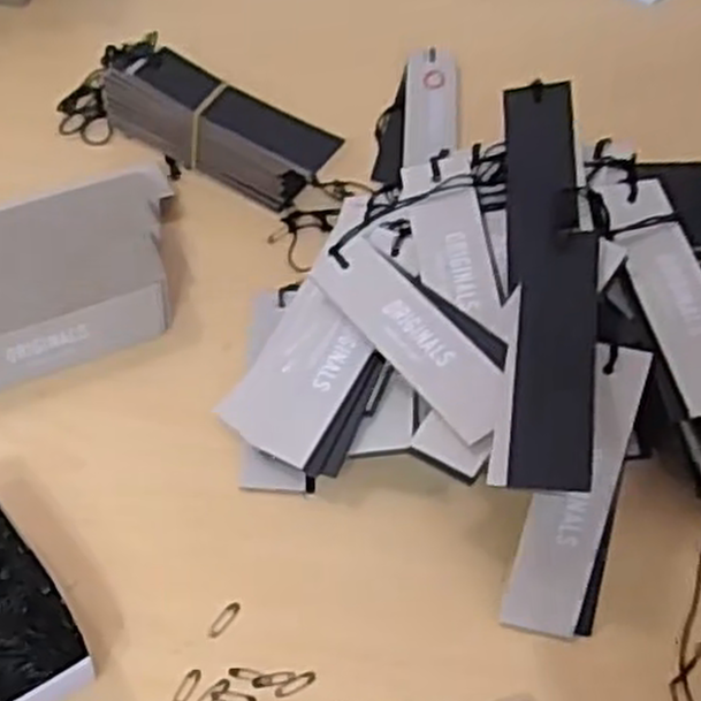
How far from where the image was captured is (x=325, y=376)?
438 millimetres

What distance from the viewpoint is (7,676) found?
321 millimetres

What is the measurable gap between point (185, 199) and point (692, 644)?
35.2 centimetres

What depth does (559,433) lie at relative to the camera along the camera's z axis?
1.260ft

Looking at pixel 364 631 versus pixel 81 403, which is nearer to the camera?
pixel 364 631

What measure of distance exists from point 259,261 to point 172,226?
2.26 inches

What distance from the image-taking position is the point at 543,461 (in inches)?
14.84

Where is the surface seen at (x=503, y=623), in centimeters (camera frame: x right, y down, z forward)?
(6.6, 12.0, 39.5)

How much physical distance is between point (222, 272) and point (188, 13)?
253 millimetres

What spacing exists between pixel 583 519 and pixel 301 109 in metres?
0.33

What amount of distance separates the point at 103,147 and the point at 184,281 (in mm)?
123

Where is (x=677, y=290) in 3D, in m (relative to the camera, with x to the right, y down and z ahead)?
(0.139, -0.021, 0.441)

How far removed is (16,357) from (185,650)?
176 mm

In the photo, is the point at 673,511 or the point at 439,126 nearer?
the point at 673,511

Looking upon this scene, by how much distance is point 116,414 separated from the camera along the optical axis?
0.44 m

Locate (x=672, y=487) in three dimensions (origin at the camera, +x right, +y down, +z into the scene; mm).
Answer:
(149, 69, 457)

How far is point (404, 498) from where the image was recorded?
42.9 centimetres

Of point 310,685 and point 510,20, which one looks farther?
point 510,20

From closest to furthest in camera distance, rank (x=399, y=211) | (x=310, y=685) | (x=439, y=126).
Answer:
(x=310, y=685)
(x=399, y=211)
(x=439, y=126)

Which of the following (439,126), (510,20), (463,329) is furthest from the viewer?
(510,20)

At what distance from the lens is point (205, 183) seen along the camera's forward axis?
1.795ft

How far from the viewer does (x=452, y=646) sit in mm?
384

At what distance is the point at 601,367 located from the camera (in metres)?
0.41
